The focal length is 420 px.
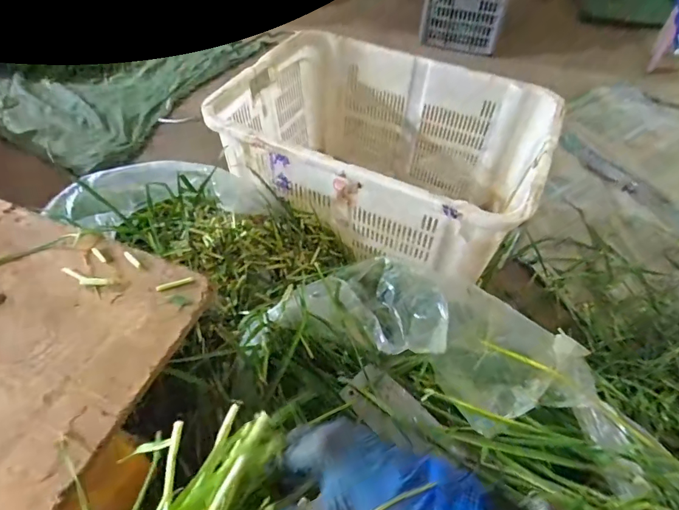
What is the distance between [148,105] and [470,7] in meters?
1.217

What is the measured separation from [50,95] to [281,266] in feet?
3.899

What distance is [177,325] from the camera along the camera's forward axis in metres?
0.471

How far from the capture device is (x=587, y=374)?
2.019 ft

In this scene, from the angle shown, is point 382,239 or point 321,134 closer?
point 382,239

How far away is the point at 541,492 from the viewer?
53.4 centimetres

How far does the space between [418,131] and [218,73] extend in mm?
836

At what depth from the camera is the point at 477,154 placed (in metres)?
1.076

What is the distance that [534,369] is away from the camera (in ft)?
1.949

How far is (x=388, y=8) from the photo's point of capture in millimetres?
1755

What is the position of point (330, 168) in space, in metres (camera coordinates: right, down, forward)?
(-0.015, -0.154, 0.755)

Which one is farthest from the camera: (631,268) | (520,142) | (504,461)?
(631,268)

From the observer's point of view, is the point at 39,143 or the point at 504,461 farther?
the point at 39,143

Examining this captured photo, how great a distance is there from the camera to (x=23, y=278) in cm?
49.8

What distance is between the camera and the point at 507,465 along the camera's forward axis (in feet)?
1.796

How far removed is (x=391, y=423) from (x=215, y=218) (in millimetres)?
503

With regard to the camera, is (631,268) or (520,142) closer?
(520,142)

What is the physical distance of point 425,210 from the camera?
746 millimetres

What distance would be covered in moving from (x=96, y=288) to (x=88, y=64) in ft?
4.672

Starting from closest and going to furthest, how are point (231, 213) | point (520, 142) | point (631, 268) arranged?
point (231, 213) → point (520, 142) → point (631, 268)

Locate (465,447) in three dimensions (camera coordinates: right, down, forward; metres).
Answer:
(0.164, 0.250, 0.550)

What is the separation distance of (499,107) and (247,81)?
1.863ft

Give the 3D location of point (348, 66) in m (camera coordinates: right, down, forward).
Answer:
(0.022, -0.487, 1.086)
